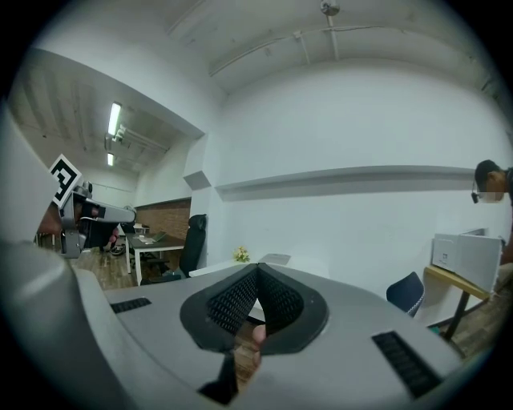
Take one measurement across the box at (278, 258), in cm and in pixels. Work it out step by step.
Real size ~ 19.0 cm
Edges: (262, 257), (289, 260)
Apparent size = sqrt((289 - 262)**2 + (260 - 257)**2) = 27 px
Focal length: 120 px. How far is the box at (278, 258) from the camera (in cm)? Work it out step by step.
Distance = focal length * real size / apparent size = 120 * 19.0 / 27 = 84.4 cm
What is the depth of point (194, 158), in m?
1.290
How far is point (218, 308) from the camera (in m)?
0.062
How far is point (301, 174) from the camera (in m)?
0.901
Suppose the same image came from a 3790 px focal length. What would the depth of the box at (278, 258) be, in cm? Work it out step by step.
Distance = focal length * real size / apparent size = 3790 * 19.0 / 27 = 2667.0 cm
